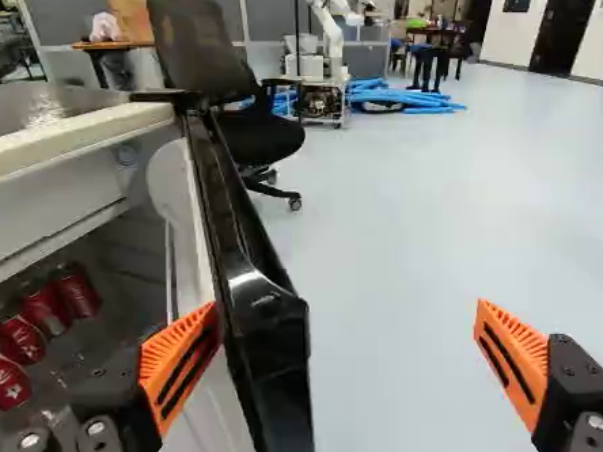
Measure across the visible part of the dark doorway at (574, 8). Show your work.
Real size ≈ 80.9 cm
Edge pixels: (547, 0), (590, 13)
Apparent size = √((590 - 547)² + (13 - 0)²) = 45 px
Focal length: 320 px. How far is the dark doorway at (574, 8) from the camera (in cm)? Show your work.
Distance from the camera = focal length × real size / apparent size = 320 × 80.9 / 45 = 575.3 cm
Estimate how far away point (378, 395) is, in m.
0.93
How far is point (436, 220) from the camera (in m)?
1.77
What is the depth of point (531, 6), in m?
6.23
